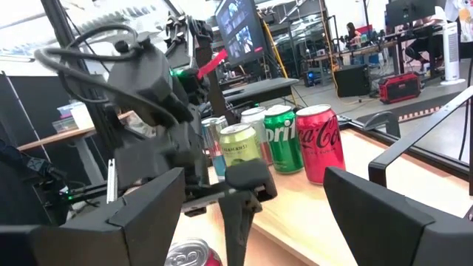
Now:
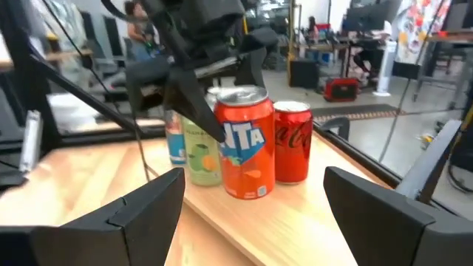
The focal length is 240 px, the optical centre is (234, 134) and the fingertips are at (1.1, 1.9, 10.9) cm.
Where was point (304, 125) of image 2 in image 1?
[327, 124]
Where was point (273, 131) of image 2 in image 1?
[299, 135]
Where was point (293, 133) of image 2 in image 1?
[318, 133]
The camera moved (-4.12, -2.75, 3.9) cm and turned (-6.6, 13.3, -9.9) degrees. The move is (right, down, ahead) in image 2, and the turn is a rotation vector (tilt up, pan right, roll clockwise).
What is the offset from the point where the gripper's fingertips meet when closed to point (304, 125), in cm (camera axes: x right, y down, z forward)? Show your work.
Same point in image 1: (327, 124)
Lens distortion: small
With the camera's turn undone = (327, 124) rotated by (6.6, -13.3, 9.9) degrees = (271, 108)
Shift in x = 271 - 304 = -33 px
Pixels from centre = 271 - 234 = 37 px
Depth = (focal length * move right - pixels from centre * move ahead) / shift = (240 * (-4.12) - 37 * 3.9) / (-33) = (-988.8 - 144.3) / (-33) = -1133.1 / (-33) = 34.3 cm
Right of the camera = (x - centre x) * depth / focal length = (304 - 234) * 34.3 / 240 = 10.0 cm
Down from the camera = (y - centre y) * depth / focal length = (125 - 134) * 34.3 / 240 = -1.3 cm
Offset = (right, down, depth) - fingertips = (10.0, -1.3, 34.3) - (1.1, 1.9, 10.9) = (8.9, -3.2, 23.4) cm
Between the fingers? no
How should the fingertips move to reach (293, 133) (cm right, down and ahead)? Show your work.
Same point in image 1: (318, 133)
Lens distortion: small
With the camera's turn undone = (318, 133) rotated by (6.6, -13.3, 9.9) degrees = (261, 115)
Shift in x = 261 - 293 = -32 px
Pixels from centre = 261 - 234 = 27 px
Depth = (focal length * move right - pixels from centre * move ahead) / shift = (240 * (-4.12) - 27 * 3.9) / (-32) = (-988.8 - 105.3) / (-32) = -1094.1 / (-32) = 34.2 cm
Right of the camera = (x - centre x) * depth / focal length = (293 - 234) * 34.2 / 240 = 8.4 cm
Down from the camera = (y - centre y) * depth / focal length = (133 - 134) * 34.2 / 240 = -0.1 cm
Offset = (right, down, depth) - fingertips = (8.4, -0.1, 34.2) - (1.1, 1.9, 10.9) = (7.3, -2.0, 23.3) cm
Between the fingers? no
